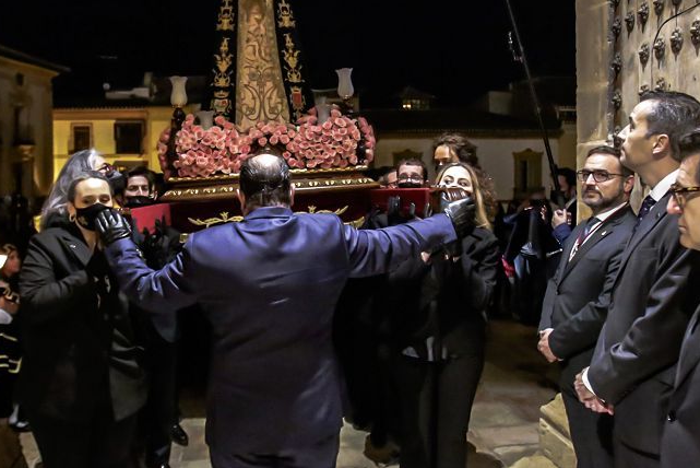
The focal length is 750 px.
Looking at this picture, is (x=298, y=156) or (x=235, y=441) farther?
(x=298, y=156)

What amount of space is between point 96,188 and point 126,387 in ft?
2.60

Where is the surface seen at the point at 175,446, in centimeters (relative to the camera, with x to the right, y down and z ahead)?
(-106, 129, 460)

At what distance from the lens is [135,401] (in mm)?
3058

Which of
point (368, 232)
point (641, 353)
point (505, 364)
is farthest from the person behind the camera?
point (505, 364)

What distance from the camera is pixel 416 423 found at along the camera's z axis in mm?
3402

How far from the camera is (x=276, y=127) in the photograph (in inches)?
206

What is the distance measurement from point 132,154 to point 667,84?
2840cm

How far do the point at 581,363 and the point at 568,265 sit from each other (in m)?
0.43

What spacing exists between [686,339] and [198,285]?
58.2 inches

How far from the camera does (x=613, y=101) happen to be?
3932mm

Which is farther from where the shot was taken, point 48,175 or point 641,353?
point 48,175

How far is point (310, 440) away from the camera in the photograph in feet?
8.29

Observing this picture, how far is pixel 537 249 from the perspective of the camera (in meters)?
4.80

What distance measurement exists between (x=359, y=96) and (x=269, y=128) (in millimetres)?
24625

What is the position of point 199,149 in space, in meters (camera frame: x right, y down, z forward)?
(-0.99, -0.56, 5.07)

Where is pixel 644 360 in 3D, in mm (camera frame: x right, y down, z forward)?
(899, 384, 2239)

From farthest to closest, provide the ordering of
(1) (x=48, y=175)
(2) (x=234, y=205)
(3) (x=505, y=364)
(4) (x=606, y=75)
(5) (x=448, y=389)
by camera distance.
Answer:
(1) (x=48, y=175), (3) (x=505, y=364), (2) (x=234, y=205), (4) (x=606, y=75), (5) (x=448, y=389)

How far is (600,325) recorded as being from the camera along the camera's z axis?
2.99 metres

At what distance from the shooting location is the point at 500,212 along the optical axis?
10.4 metres

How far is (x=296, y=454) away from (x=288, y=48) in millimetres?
3781

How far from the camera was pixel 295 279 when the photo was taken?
8.02 feet

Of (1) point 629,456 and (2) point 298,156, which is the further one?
(2) point 298,156
